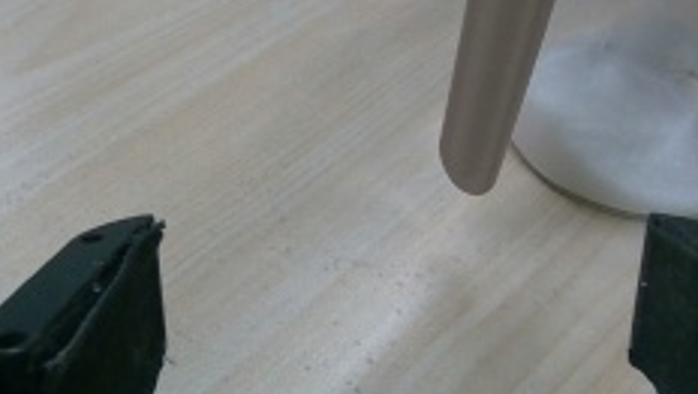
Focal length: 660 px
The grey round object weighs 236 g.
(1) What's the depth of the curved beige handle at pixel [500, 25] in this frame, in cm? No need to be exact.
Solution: 12 cm.
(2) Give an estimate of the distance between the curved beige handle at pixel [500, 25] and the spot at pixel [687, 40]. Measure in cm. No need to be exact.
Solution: 7 cm.
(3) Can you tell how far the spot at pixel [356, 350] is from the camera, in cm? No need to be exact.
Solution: 15 cm.
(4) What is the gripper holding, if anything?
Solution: The gripper isn't holding anything.
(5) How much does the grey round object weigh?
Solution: The grey round object weighs 236 g.
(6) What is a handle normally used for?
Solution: Holding something by hand
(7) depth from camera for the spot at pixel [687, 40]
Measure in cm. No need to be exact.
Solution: 16 cm.
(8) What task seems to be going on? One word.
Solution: Grasping
